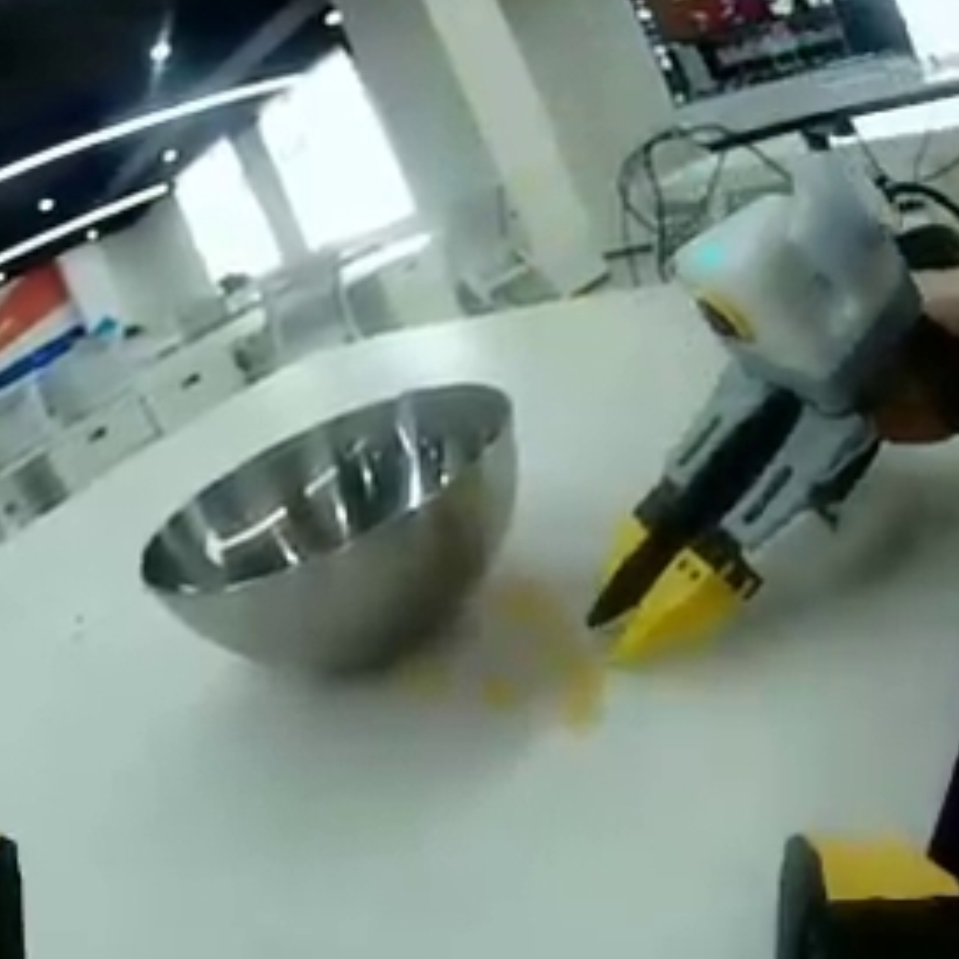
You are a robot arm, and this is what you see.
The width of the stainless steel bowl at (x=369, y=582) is 15.1 cm.
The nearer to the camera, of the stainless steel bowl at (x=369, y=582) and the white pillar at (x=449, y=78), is the stainless steel bowl.
